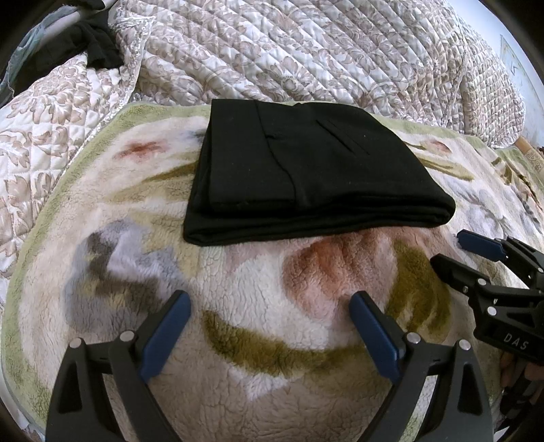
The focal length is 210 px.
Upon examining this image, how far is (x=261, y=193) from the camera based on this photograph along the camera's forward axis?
0.390ft

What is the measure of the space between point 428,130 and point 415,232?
0.380 metres

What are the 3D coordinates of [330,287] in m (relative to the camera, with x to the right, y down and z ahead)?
(0.036, 0.031, 0.115)

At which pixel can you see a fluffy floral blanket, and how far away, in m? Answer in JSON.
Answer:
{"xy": [255, 282], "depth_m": 0.118}

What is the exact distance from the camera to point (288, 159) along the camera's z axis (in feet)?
0.478

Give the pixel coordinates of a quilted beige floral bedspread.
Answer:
(306, 51)

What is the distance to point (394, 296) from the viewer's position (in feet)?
0.345

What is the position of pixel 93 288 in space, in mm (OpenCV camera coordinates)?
(-110, 35, 93)

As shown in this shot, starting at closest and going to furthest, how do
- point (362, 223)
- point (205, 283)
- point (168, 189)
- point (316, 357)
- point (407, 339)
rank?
point (407, 339), point (316, 357), point (205, 283), point (362, 223), point (168, 189)

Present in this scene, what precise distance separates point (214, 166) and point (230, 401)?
0.140 meters

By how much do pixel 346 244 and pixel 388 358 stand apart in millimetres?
86

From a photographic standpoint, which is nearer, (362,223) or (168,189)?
(362,223)

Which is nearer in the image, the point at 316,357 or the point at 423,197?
the point at 316,357

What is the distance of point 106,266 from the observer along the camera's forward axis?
10.5cm

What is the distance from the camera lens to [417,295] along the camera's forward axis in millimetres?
101

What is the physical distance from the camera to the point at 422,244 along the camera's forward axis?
0.129m

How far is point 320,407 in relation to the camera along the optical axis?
0.226 ft

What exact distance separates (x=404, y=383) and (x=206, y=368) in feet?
0.277

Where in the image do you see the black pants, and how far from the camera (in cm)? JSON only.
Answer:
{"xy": [306, 170], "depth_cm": 13.6}

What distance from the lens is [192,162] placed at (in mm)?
188
